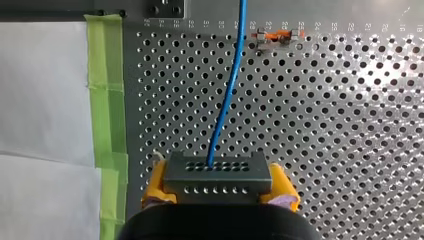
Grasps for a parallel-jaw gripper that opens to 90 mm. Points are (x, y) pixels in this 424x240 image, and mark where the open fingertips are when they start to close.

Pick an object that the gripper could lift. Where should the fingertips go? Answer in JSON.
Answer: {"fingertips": [[271, 56], [274, 18]]}

